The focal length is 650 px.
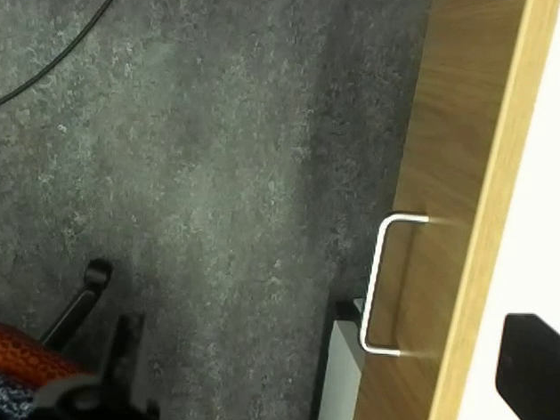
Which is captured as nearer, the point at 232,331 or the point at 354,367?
the point at 354,367

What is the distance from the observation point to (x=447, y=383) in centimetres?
41.8

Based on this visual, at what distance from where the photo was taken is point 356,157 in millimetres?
1268

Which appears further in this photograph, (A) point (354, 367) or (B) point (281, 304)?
(B) point (281, 304)

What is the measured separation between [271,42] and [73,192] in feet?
1.535

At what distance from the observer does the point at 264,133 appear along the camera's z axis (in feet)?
4.068

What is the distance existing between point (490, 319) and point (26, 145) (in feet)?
3.127

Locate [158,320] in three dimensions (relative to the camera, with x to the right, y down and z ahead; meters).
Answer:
(-0.255, 0.232, 1.335)

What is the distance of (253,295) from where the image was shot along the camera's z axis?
4.395 ft

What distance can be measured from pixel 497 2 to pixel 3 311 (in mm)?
1183

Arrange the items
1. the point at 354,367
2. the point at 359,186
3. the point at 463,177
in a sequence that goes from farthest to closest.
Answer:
the point at 359,186 > the point at 354,367 > the point at 463,177

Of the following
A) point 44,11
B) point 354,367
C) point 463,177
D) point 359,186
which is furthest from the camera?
point 359,186

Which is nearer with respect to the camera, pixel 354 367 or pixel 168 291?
pixel 354 367

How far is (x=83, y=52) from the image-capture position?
3.830 ft

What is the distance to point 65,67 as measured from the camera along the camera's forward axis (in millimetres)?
1171

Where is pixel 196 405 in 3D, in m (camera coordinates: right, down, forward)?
(-0.184, 0.430, 1.401)

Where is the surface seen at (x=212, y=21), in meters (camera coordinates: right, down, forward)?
(-0.122, -0.333, 1.173)

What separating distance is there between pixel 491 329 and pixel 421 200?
0.457ft

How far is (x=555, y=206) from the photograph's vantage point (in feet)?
1.693

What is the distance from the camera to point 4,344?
2.592ft

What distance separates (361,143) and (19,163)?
2.144 feet

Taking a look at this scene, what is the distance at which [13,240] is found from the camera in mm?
1253

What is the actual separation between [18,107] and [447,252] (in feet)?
3.236
